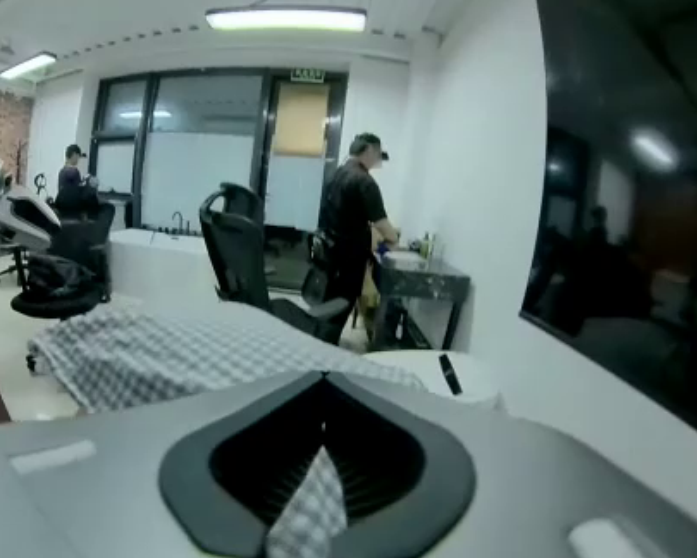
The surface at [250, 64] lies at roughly 2.24 m from the camera.
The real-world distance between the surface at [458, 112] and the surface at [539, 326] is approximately 1.77 m.
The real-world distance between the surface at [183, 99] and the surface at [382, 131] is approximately 2.51 m.
